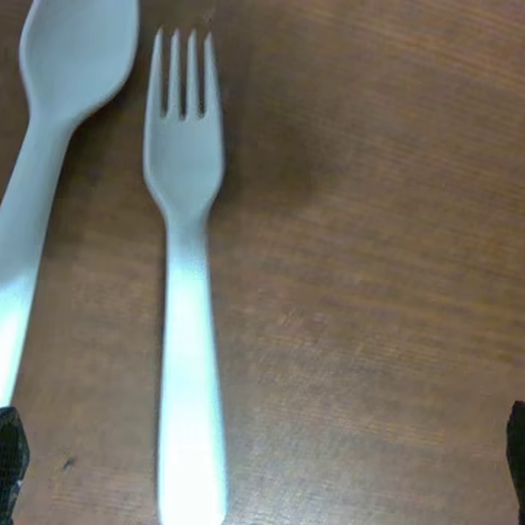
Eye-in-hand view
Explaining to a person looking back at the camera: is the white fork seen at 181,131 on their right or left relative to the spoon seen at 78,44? left
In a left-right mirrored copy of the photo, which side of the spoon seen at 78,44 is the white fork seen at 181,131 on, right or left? left
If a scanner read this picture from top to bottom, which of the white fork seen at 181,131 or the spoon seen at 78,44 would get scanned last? the white fork
